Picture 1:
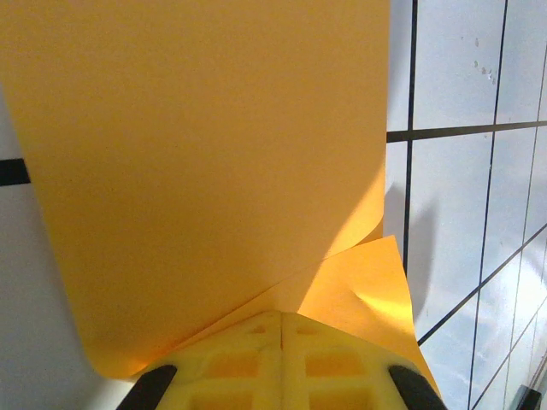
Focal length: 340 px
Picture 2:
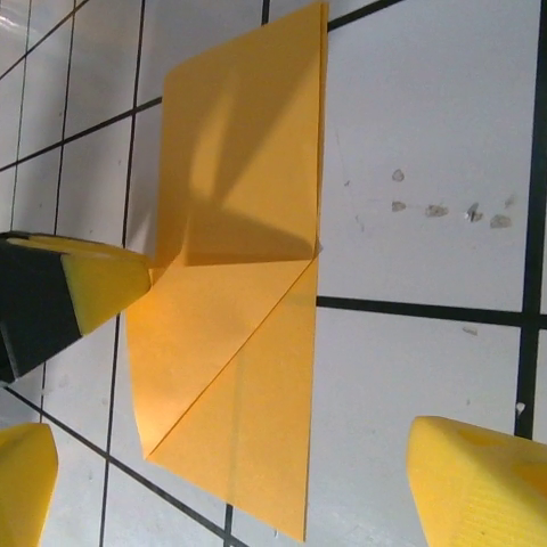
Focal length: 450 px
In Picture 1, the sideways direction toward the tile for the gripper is right.
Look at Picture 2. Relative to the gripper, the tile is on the right.
